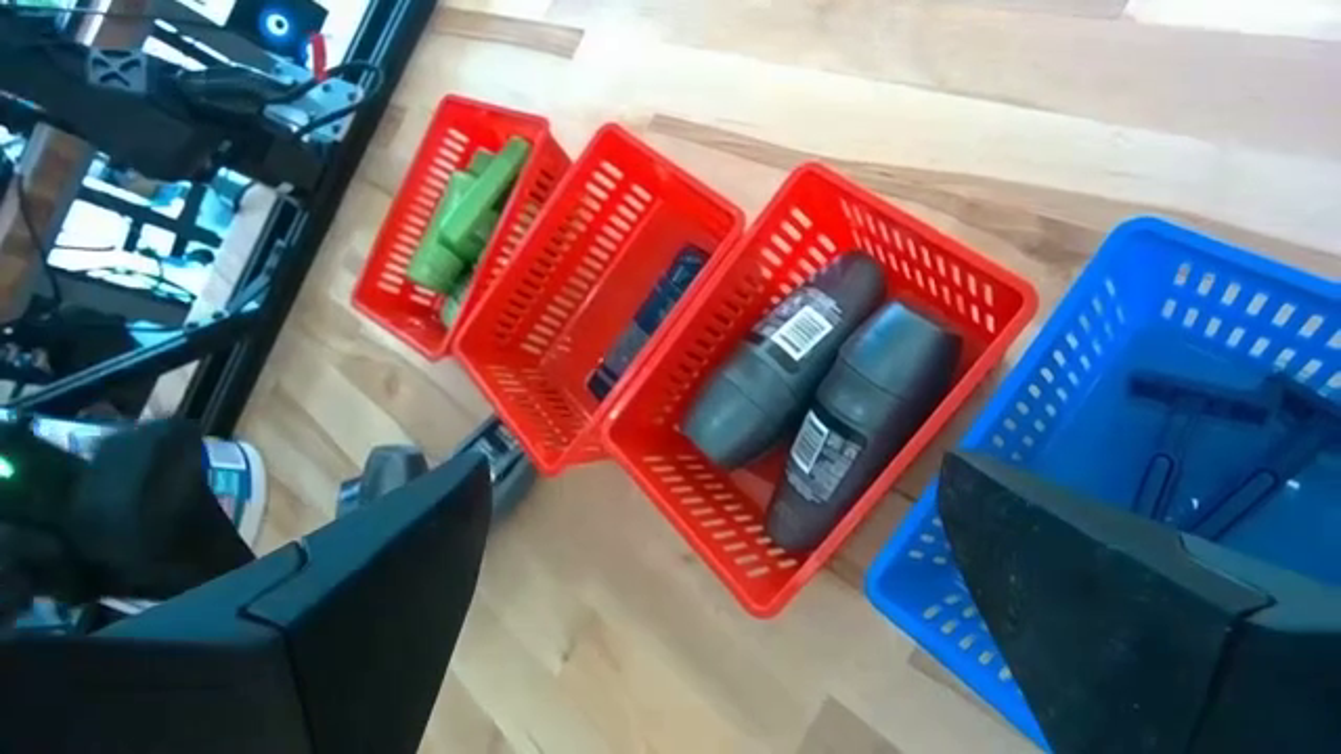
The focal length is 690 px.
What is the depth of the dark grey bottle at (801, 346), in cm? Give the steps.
Actual size ~ 11.3 cm
Endpoints: (706, 455), (876, 262)
Size in the image = sqrt((876 - 706)**2 + (455 - 262)**2) = 257 px
Distance = focal length * actual size / size in the image = 690 * 11.3 / 257 = 30.3 cm
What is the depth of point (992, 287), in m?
0.243
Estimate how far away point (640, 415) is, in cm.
31.5
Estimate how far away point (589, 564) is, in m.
0.367
